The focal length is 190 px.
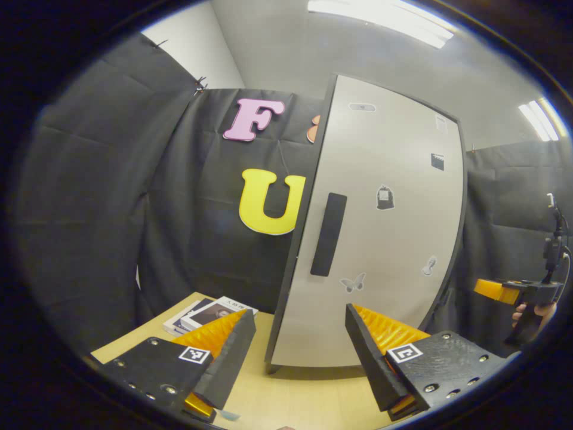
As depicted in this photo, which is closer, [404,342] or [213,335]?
[404,342]

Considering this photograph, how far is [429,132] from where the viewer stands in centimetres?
32.9

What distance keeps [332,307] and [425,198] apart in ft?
1.08

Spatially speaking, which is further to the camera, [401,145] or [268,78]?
[268,78]

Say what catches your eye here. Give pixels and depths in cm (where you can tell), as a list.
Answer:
- cabinet [377,239]: 33.6 cm
- desk [305,400]

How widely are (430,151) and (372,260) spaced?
320mm

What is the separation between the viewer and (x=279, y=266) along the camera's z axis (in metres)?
0.85

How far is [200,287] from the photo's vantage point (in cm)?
86.8

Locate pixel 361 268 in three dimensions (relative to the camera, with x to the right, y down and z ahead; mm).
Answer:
(144, 118, 335)

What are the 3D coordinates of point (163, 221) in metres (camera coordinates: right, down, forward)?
(-0.650, 0.038, 0.852)

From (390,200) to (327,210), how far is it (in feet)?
0.44

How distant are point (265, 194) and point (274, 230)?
0.19 metres

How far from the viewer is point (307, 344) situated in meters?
0.34

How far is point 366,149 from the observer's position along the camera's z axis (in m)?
0.34

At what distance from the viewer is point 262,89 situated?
95.4 cm

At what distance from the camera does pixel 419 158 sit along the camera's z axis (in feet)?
1.09

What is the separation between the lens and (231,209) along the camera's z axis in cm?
87.6

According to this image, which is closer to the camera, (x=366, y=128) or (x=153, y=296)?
(x=366, y=128)
